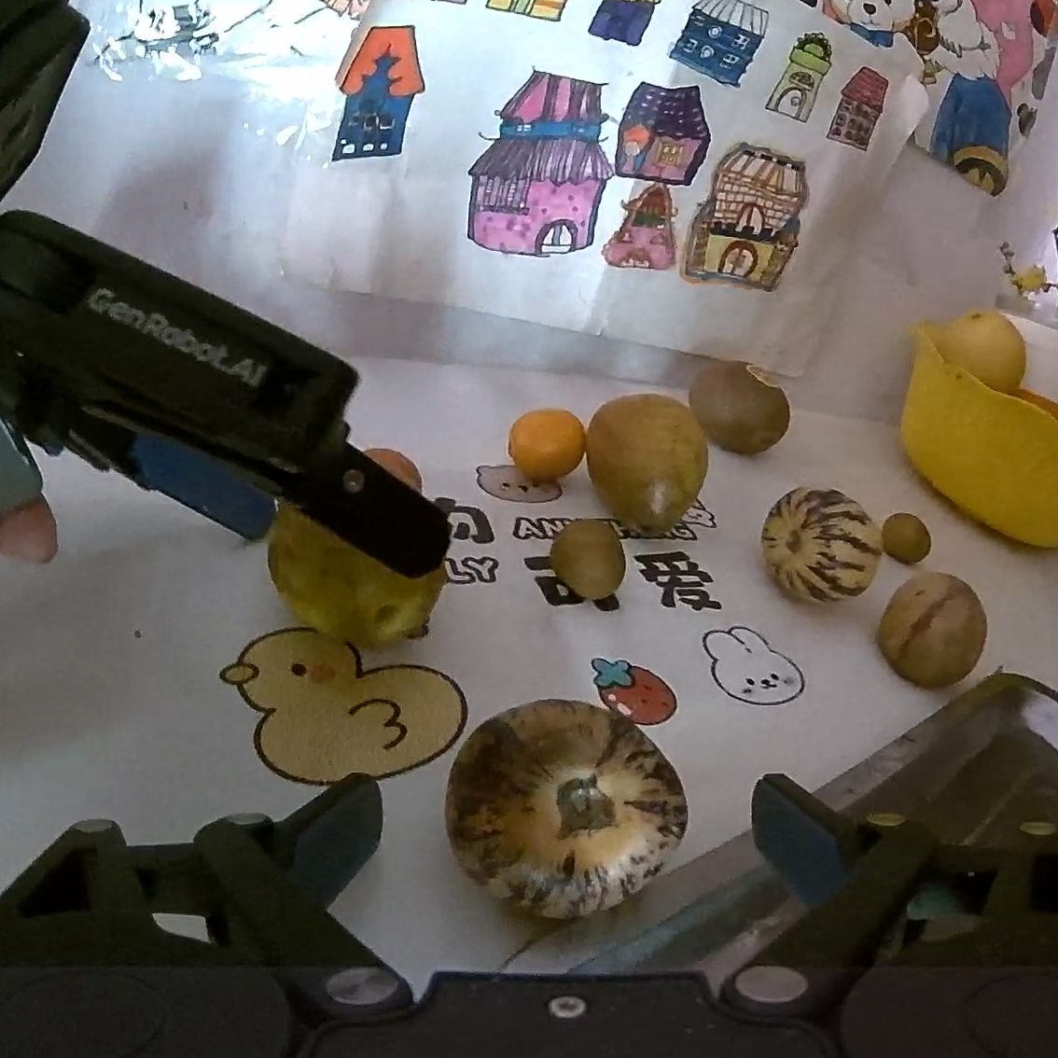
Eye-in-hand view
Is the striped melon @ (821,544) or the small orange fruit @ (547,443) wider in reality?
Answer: The striped melon.
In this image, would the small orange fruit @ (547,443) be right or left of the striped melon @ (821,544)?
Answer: Left.
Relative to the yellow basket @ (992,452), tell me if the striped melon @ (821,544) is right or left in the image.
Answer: Left.
